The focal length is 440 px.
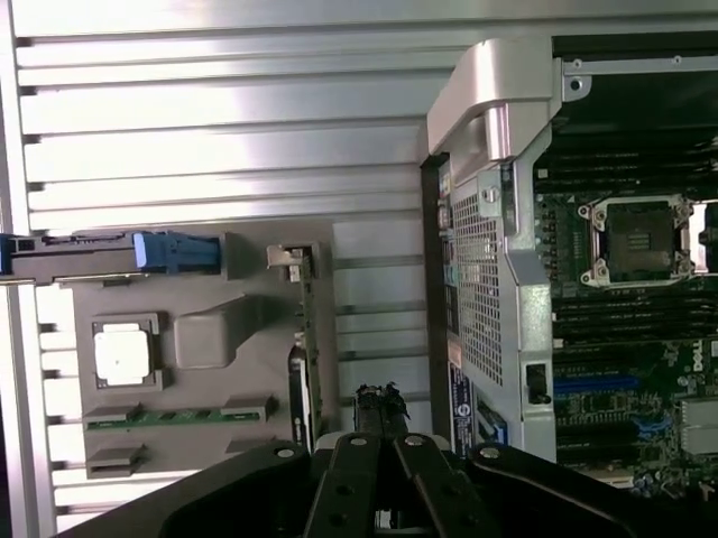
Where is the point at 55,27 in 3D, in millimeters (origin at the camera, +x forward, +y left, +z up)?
(369, 256, 209)

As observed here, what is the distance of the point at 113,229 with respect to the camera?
0.376 meters

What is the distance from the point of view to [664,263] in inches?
14.42

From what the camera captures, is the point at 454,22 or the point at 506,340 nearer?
the point at 506,340

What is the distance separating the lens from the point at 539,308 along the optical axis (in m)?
0.213

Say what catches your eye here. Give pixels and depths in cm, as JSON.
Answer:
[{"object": "gpu", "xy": [300, 369], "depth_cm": 30.0}]

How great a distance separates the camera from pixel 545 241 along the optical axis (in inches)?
14.23

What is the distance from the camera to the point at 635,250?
365 millimetres

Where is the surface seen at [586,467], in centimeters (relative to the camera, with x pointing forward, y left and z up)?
(37.0, -19.3, -16.4)

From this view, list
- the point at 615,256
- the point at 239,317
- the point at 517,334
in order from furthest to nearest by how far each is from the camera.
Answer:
the point at 615,256, the point at 239,317, the point at 517,334

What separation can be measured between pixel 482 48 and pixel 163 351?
32.6 cm

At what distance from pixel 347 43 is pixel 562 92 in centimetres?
22.2

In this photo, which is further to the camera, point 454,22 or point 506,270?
point 454,22

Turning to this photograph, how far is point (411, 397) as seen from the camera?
0.386m

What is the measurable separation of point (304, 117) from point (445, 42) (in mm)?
137

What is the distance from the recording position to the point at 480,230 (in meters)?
0.266

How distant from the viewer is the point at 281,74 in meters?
0.374

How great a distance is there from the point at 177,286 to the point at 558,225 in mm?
319
